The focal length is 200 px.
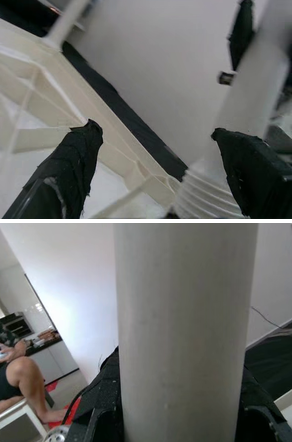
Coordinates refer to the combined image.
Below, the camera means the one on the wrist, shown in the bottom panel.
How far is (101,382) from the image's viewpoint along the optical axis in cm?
6.8

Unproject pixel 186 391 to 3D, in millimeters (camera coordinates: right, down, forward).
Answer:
(11, 16, 53)

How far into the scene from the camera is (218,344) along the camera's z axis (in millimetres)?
54

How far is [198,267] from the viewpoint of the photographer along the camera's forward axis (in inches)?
1.93

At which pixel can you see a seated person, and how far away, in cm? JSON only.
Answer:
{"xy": [13, 374], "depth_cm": 111.7}

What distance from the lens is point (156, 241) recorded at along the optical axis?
1.92 inches

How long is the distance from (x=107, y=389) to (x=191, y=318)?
35 mm

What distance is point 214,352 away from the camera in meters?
0.054

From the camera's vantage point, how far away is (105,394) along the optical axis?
0.064 meters

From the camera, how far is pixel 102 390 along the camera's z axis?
0.214 ft

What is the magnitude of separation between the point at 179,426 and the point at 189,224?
51 millimetres

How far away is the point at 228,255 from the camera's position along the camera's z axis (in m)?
0.050

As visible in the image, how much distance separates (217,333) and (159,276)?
22mm

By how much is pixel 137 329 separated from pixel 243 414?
0.135ft

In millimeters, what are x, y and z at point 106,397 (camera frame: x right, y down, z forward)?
(-12, 20, 63)
